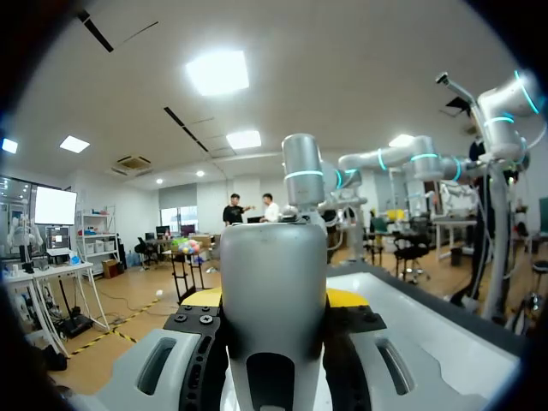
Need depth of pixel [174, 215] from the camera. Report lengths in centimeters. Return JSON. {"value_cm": 490.1}
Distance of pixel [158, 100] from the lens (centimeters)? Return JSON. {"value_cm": 156.6}
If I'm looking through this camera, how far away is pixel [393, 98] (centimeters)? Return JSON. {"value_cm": 190.8}
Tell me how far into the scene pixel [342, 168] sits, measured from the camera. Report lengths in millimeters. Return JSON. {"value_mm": 807}
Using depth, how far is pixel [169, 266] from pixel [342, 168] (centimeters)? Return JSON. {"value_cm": 495.5}
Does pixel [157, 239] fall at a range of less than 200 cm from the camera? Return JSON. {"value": false}
